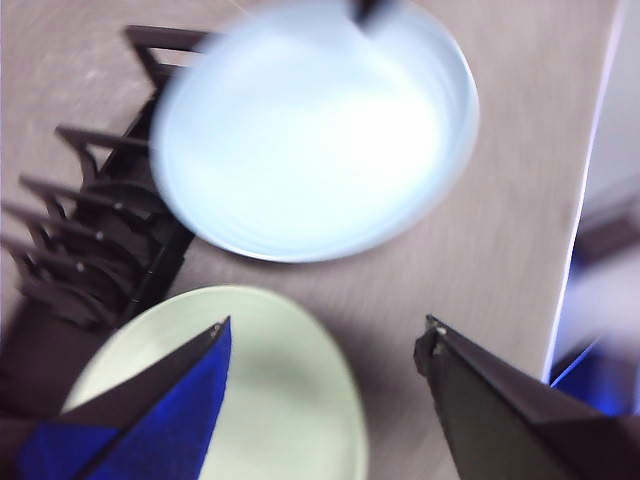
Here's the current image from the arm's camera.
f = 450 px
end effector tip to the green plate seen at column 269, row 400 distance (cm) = 19
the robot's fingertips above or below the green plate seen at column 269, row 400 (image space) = above
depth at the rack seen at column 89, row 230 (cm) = 30
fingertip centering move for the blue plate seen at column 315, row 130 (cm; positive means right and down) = [-1, -3]
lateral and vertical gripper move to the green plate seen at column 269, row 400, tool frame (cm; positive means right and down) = [-4, 13]
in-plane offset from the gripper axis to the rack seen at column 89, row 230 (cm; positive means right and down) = [-16, 3]
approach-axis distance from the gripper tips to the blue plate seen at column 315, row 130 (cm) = 24
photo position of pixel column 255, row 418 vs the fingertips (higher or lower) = lower
